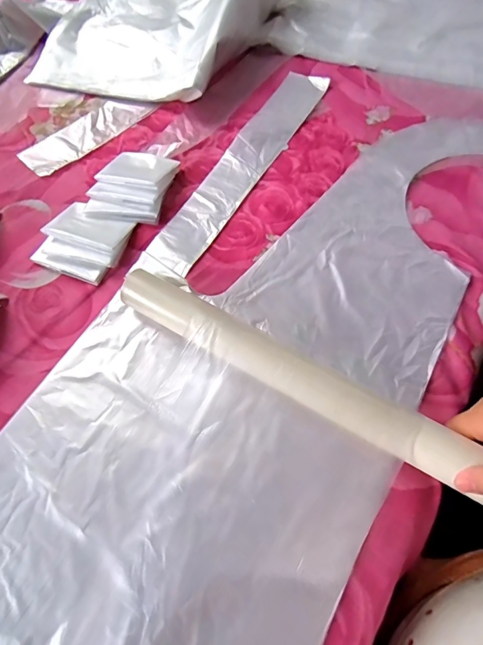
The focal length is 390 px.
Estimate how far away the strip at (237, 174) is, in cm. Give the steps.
Opposite edges: (311, 76), (163, 266)
Actual size ≈ 30.0 cm
Size in pixels = √((311 − 163)² + (266 − 76)²) = 241 px
Distance = focal length × actual size / size in pixels = 390 × 30.0 / 241 = 48.5 cm
